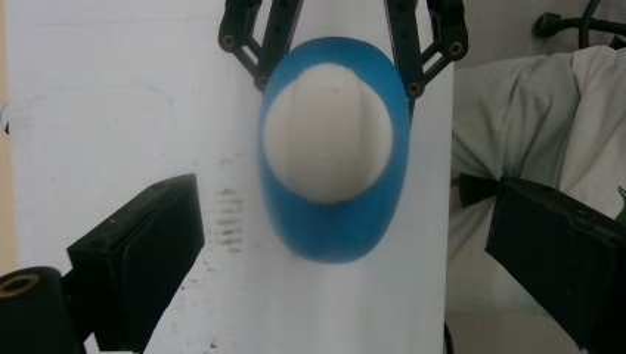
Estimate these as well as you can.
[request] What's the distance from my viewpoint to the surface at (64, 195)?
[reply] 14.7 inches
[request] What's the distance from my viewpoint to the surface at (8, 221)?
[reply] 15.1 inches
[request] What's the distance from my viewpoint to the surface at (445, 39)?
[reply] 5.1 inches
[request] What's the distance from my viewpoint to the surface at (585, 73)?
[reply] 15.8 inches
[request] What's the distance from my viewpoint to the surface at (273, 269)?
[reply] 14.0 inches
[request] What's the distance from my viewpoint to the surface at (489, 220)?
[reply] 18.8 inches
